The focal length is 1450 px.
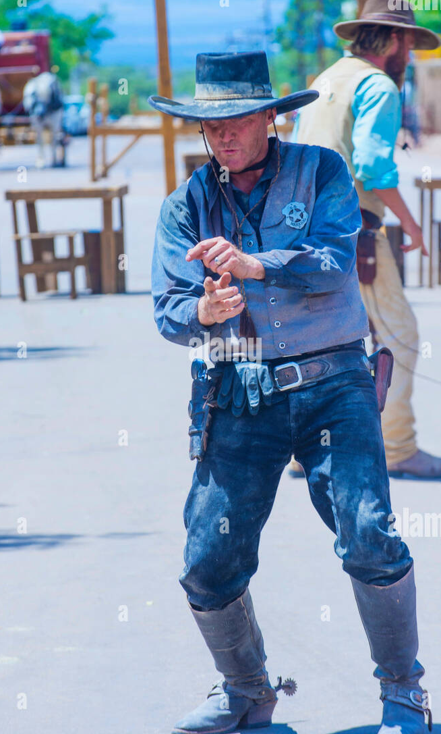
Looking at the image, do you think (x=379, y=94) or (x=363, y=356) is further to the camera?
(x=379, y=94)

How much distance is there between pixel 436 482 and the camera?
723cm

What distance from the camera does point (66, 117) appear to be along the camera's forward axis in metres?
70.5

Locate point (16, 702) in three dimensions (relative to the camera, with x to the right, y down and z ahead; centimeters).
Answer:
(-64, 105, 453)

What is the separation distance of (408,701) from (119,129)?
14.3 meters

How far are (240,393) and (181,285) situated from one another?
1.15 feet

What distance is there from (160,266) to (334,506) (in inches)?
33.5

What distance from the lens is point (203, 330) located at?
4.01m

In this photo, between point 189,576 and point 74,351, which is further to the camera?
point 74,351

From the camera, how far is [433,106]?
65.8 meters

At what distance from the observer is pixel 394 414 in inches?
286

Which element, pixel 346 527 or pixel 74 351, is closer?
pixel 346 527

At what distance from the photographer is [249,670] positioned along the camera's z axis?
429 centimetres

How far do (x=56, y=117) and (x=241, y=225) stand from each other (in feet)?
109

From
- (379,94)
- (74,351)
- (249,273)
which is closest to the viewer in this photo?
(249,273)

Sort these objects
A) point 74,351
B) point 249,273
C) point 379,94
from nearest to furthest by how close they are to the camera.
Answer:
point 249,273 → point 379,94 → point 74,351

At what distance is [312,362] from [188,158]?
11710 mm

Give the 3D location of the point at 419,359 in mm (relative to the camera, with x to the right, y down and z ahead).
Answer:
(1442, -54, 10473)

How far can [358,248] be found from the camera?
6.86 metres

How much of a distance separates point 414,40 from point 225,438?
3639mm

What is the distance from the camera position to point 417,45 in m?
7.42

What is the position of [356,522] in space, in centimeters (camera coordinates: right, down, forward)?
(37, 43, 397)

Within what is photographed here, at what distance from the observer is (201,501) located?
415 centimetres
